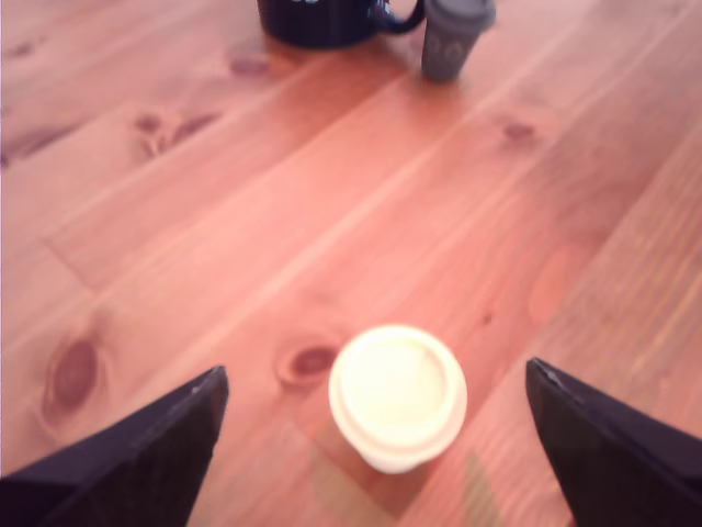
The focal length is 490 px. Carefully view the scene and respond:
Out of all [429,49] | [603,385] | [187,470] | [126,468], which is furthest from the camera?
[429,49]

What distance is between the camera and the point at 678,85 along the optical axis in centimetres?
27.5

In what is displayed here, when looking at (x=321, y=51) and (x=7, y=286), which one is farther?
(x=321, y=51)

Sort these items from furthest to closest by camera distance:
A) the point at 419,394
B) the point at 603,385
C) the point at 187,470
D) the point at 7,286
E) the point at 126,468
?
the point at 7,286 → the point at 603,385 → the point at 419,394 → the point at 187,470 → the point at 126,468

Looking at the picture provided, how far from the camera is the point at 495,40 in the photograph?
300mm

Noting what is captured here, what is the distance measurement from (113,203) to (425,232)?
14.0 centimetres

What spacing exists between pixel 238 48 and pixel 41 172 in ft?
0.429

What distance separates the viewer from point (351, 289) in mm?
198

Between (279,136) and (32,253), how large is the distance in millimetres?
122

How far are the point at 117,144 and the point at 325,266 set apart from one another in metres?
0.129

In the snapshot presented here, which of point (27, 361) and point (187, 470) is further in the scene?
point (27, 361)

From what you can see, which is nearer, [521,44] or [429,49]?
[429,49]

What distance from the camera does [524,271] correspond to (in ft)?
0.668

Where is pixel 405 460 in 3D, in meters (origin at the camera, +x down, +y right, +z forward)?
(0.048, 0.013, 0.124)

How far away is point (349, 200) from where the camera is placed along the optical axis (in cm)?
22.6

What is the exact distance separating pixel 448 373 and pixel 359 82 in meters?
0.196

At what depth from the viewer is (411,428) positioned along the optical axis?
12.6cm

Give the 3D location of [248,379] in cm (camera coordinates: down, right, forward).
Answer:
(4.0, -3.8, 17.7)

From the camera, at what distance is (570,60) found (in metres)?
0.288

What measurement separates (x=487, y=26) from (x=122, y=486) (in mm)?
245

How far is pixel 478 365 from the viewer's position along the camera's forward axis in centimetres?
18.0

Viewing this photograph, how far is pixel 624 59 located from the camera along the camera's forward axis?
11.35 inches

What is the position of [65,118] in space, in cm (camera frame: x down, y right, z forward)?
(-7.8, -15.0, 25.9)
